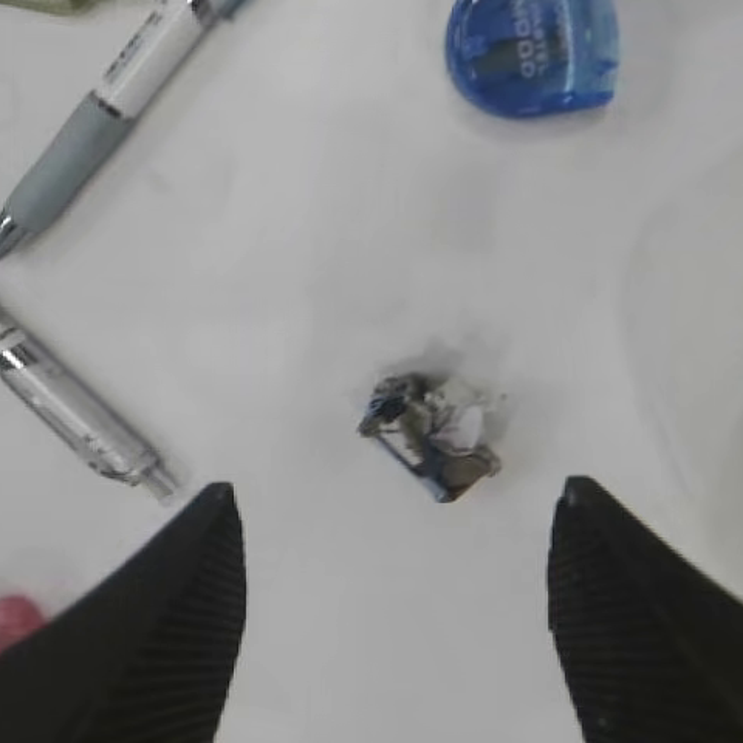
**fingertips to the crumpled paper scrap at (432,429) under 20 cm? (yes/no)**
Yes.

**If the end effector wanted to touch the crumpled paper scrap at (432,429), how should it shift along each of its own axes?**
1.2 cm to the right, 2.9 cm down and 7.1 cm forward.

